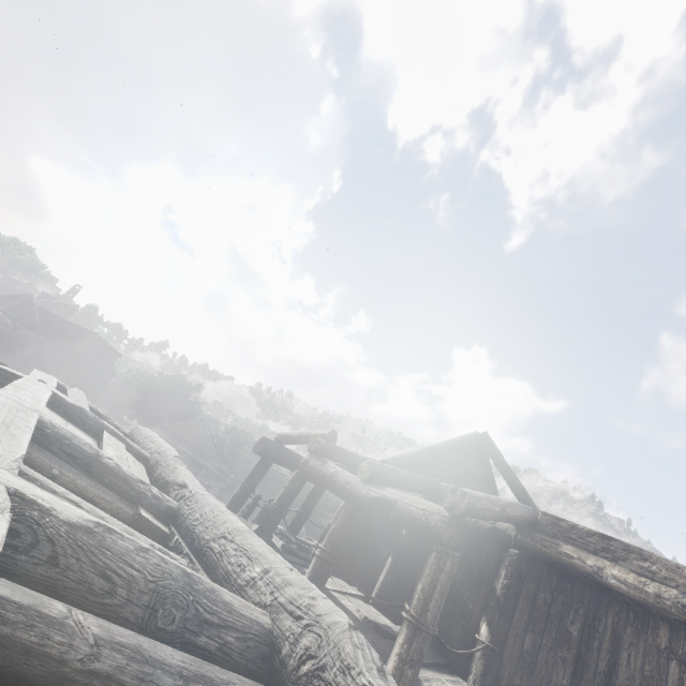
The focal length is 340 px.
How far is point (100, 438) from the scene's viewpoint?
16.2ft

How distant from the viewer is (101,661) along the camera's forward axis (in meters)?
1.35

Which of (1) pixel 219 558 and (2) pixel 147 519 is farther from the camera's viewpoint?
(2) pixel 147 519

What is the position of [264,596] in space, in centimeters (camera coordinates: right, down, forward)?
(-56, 181, 245)

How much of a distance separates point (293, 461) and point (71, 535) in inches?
391

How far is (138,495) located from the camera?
3648mm

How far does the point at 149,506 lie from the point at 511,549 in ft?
20.6

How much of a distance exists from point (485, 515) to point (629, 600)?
2286 millimetres

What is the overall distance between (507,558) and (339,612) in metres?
5.61

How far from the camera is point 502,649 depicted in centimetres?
576

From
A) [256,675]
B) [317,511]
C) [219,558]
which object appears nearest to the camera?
[256,675]

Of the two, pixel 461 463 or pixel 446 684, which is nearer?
pixel 446 684

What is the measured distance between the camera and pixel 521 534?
6469mm

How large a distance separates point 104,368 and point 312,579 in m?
54.5

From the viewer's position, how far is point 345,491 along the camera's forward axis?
7.20 metres

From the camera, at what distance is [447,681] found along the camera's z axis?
5.45 metres

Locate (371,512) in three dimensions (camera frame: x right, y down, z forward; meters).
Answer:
(0.54, 3.25, 6.56)

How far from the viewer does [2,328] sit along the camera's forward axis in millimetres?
30047

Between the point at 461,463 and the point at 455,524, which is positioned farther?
the point at 461,463

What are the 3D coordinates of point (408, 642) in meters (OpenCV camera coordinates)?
(0.91, 4.13, 4.73)

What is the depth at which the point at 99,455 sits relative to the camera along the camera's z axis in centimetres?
353

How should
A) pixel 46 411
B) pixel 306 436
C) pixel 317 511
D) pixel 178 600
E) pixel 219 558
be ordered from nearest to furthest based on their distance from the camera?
1. pixel 178 600
2. pixel 219 558
3. pixel 46 411
4. pixel 306 436
5. pixel 317 511

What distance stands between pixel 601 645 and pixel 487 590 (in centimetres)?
176
